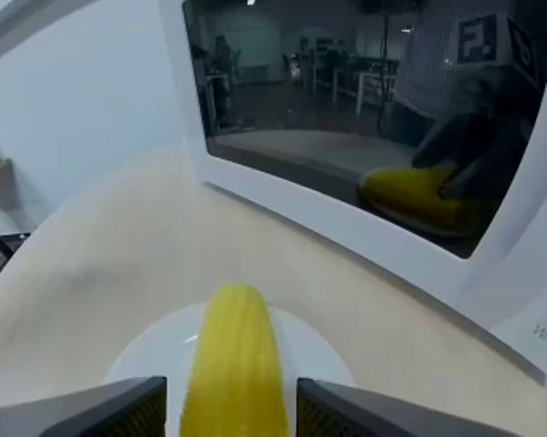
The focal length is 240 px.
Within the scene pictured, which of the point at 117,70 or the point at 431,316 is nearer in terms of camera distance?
the point at 431,316

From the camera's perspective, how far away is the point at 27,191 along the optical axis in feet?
3.992

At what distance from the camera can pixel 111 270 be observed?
199mm

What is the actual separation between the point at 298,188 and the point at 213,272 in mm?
106

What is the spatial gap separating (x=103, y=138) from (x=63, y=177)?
0.458 metres

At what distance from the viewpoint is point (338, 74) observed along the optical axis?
0.153 meters

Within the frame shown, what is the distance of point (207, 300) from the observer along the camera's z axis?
174mm

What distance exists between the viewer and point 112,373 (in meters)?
0.113

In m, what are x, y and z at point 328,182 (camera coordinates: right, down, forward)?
(0.044, -0.029, 0.196)

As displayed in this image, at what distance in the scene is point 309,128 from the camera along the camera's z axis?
18.8cm

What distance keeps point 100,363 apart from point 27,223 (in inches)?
89.87

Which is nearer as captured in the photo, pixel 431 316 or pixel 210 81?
pixel 431 316

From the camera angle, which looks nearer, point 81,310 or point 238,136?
point 81,310

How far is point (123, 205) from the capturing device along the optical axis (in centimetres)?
30.4

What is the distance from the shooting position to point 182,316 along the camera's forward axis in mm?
152

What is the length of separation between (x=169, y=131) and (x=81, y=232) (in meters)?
0.991

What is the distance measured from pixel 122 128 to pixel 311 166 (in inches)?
49.25

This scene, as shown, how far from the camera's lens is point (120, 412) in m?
0.044

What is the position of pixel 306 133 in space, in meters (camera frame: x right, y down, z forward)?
(0.027, -0.067, 0.191)

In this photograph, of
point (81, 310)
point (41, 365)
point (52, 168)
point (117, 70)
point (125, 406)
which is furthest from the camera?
point (52, 168)

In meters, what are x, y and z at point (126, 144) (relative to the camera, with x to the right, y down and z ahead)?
(-0.753, -0.423, 1.122)

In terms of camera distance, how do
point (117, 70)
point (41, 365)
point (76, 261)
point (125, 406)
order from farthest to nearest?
point (117, 70) → point (76, 261) → point (41, 365) → point (125, 406)

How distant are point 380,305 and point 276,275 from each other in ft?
0.286
